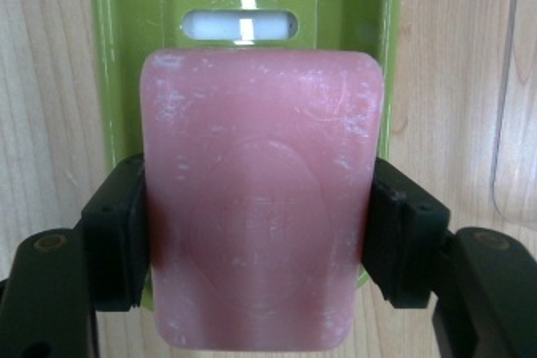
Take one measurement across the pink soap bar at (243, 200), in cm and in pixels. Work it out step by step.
Actual span ≈ 4.2 cm
Opposite edges: (148, 200), (367, 200)
Span in the image = 367 - 148 = 219 px
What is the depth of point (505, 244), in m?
0.065
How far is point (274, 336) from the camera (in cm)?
7.2
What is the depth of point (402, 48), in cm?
14.7
